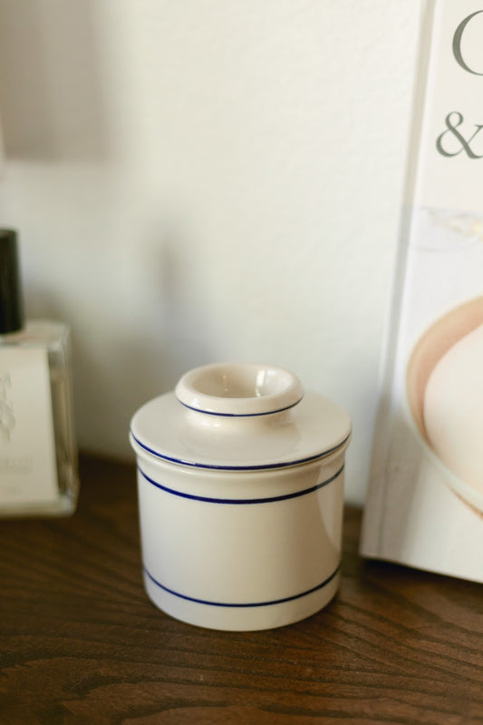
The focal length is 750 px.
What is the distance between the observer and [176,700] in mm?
375

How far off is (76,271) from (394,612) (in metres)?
0.35

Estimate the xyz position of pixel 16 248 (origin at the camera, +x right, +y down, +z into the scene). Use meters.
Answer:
(-0.15, -0.08, 0.51)

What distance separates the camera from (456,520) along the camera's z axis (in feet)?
1.48

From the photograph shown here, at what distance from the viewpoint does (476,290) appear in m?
0.42

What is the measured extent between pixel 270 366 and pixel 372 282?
3.9 inches

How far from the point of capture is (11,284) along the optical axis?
1.69 ft

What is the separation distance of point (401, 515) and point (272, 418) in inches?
4.5

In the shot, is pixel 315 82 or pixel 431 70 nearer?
pixel 431 70

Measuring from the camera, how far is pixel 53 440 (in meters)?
0.55

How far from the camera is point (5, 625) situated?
1.41ft

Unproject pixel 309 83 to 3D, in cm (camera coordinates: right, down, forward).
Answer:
(4, -18, 48)

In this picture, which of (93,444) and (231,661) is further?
(93,444)

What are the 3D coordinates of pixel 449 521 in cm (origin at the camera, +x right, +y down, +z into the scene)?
(13, 10, 45)

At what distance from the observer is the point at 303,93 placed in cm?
49

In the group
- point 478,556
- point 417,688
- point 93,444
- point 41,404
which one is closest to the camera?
point 417,688

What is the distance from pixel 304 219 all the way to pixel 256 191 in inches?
1.5

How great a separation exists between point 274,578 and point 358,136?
0.28 m

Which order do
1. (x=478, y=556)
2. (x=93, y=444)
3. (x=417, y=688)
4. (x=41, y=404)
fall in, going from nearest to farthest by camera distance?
1. (x=417, y=688)
2. (x=478, y=556)
3. (x=41, y=404)
4. (x=93, y=444)

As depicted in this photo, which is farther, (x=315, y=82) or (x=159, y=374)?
(x=159, y=374)

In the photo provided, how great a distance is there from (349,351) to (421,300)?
0.34 ft

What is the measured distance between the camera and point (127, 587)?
47 centimetres

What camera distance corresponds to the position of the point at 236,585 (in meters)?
0.41
